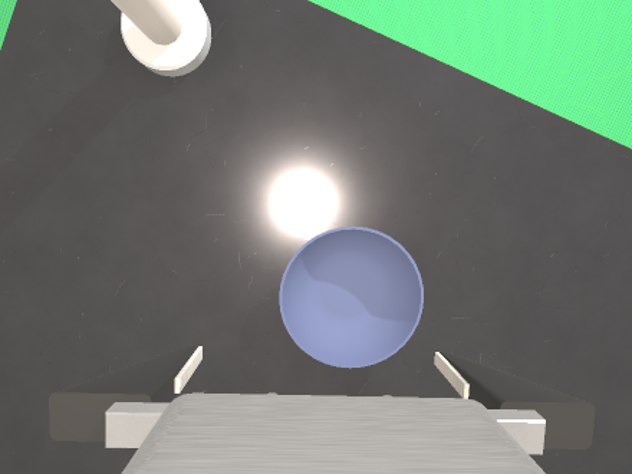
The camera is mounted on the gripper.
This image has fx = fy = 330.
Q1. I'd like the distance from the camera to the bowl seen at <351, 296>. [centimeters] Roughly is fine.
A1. Roughly 39 centimeters.

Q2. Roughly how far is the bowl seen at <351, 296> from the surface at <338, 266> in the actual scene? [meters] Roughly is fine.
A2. Roughly 0.04 meters.

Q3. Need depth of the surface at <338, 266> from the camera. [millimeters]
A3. Roughly 384 millimeters.

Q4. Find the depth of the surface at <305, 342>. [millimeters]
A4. Roughly 362 millimeters.

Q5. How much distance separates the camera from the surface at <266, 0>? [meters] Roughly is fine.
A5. Roughly 0.36 meters.

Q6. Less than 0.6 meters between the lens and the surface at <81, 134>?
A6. Yes.

